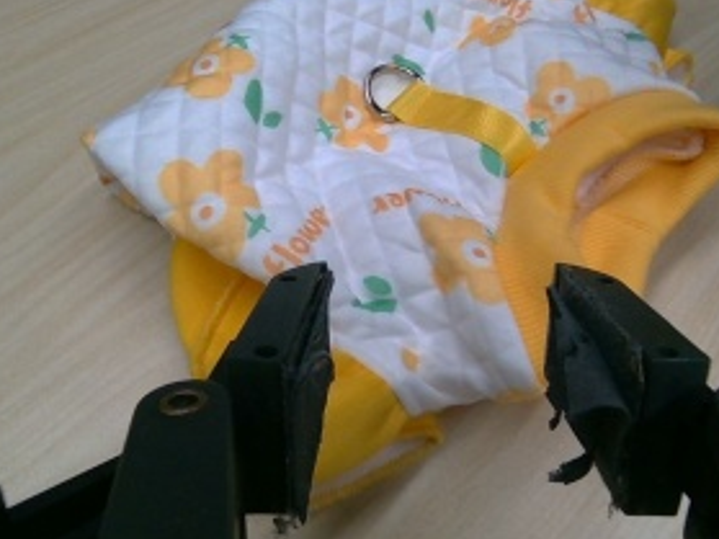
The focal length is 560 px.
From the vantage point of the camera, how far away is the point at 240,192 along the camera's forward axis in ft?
0.489

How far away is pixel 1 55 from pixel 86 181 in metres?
0.082

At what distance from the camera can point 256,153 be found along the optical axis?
15.8 centimetres

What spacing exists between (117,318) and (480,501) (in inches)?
4.58

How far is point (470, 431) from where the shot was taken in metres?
0.152

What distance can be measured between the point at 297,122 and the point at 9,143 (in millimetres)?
112

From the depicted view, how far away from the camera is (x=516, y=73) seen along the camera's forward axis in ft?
0.620

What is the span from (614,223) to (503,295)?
60 mm

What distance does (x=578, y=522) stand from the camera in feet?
0.456

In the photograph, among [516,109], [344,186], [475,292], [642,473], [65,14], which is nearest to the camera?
[642,473]

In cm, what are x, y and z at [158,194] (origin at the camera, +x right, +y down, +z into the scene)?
(-5.1, -1.9, 14.7)

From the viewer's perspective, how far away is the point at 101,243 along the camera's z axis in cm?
18.4

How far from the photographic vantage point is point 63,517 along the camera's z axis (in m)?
0.066

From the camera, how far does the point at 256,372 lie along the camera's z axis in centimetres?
7.3

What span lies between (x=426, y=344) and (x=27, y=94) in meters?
0.188

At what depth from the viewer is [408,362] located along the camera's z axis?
0.133 meters

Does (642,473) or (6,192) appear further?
(6,192)

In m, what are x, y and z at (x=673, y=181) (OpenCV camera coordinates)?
(0.104, -0.029, 0.179)

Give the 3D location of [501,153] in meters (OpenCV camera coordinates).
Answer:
(0.044, -0.036, 0.171)

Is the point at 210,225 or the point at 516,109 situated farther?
the point at 516,109

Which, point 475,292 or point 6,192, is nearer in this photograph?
point 475,292

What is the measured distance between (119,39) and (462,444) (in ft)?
0.700

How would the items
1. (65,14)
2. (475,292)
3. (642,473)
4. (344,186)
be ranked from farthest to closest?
(65,14), (344,186), (475,292), (642,473)
